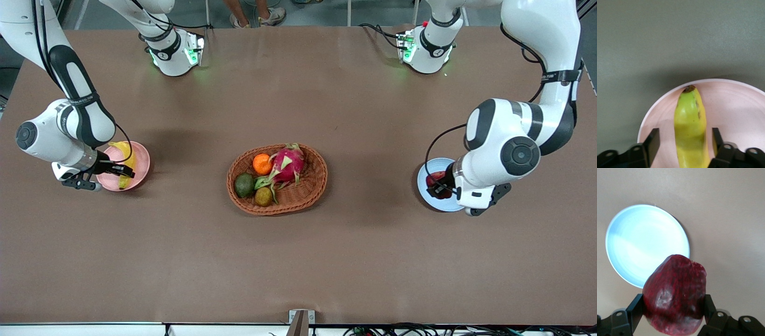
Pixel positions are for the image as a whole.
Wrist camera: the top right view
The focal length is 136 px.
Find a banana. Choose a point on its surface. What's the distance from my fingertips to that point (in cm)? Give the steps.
Where the fingertips would meet: pixel (685, 133), depth ≈ 16.4 cm
Banana: pixel (690, 131), depth ≈ 14.3 cm
Ahead = object depth − fingertip depth = 14.3 − 16.4 = -2.1 cm
Right of the fingertips ≈ 0.7 cm
Down from the fingertips ≈ -1.0 cm
Total distance = √(ahead² + right² + down²) = √((-2.1)² + 0.7² + (-1.0)²) = 2.4 cm
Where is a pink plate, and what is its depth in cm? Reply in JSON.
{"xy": [749, 115], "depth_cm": 16.7}
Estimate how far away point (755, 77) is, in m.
0.163
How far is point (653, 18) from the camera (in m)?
0.164
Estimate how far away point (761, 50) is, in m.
0.156
